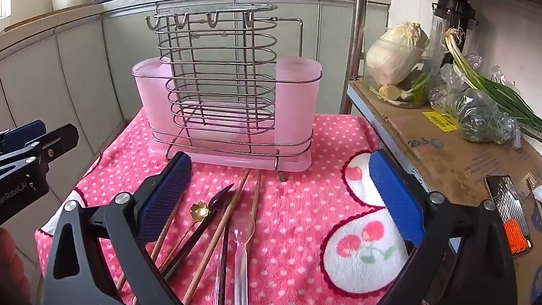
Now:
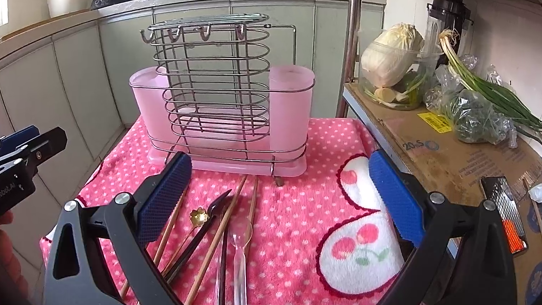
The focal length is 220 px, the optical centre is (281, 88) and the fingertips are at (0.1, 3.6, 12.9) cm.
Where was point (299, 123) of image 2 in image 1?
[305, 116]
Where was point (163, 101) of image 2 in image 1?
[166, 91]
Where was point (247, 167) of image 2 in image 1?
[250, 161]
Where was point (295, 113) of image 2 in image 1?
[301, 106]
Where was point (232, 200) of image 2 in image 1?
[234, 194]
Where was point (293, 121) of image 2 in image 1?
[299, 114]
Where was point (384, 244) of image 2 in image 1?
[389, 242]
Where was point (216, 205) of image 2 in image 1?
[217, 200]
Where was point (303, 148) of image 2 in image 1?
[308, 143]
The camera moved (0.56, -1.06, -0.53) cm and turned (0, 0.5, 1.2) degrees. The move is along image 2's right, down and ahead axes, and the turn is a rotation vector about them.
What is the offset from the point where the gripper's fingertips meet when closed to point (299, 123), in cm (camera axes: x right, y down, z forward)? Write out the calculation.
In image 1: (305, 116)
Lens distortion: small
Without the rotation = (305, 116) rotated by (0, -0.5, -1.2) degrees = (304, 115)
Parallax in y = 115 - 123 = -8 px, too small to triangulate
Depth by eye ≈ 29.1 cm
Right of the camera ≈ 2.5 cm
Down from the camera ≈ 4.8 cm
Offset = (right, down, depth) - fingertips = (2.5, 4.8, 29.1) - (0.1, 3.6, 12.9) = (2.4, 1.2, 16.2) cm
If I closed now, would that point be between the fingertips? no
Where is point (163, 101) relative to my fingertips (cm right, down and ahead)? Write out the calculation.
In image 1: (166, 91)
Lens distortion: too large to triangulate
Depth by eye ≈ 29.8 cm
Right of the camera ≈ -17.8 cm
Down from the camera ≈ 2.0 cm
Offset = (right, down, depth) - fingertips = (-17.8, 2.0, 29.8) - (0.1, 3.6, 12.9) = (-17.9, -1.6, 16.9) cm
If I closed now, would that point be between the fingertips? no
